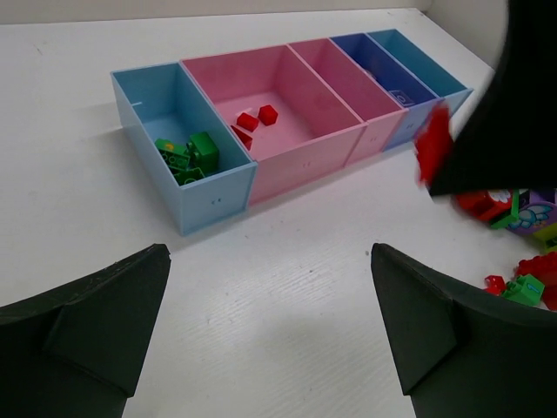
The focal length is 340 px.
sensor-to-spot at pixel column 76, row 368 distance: 8.5 centimetres
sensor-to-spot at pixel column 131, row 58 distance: 46.9 centimetres
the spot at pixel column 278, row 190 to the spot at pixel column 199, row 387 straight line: 20.7 centimetres
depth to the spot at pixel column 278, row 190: 37.8 centimetres
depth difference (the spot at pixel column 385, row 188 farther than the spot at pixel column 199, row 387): 17.3 centimetres
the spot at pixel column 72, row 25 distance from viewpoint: 48.1 centimetres
